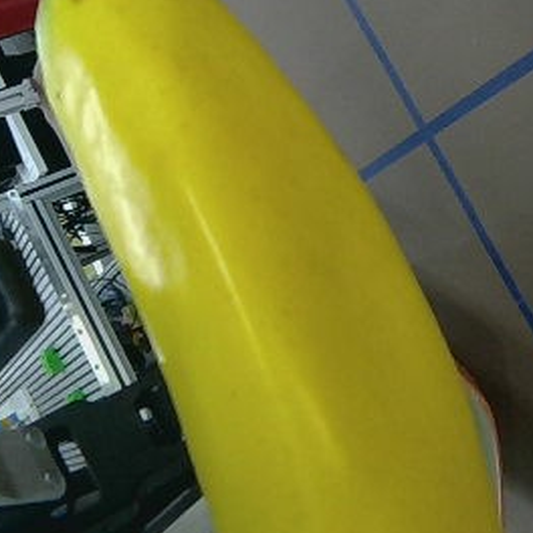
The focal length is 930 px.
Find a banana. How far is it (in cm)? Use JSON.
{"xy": [307, 366], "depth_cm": 13.4}
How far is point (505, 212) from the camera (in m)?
0.638
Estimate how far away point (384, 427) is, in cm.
13.4
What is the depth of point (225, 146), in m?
0.147
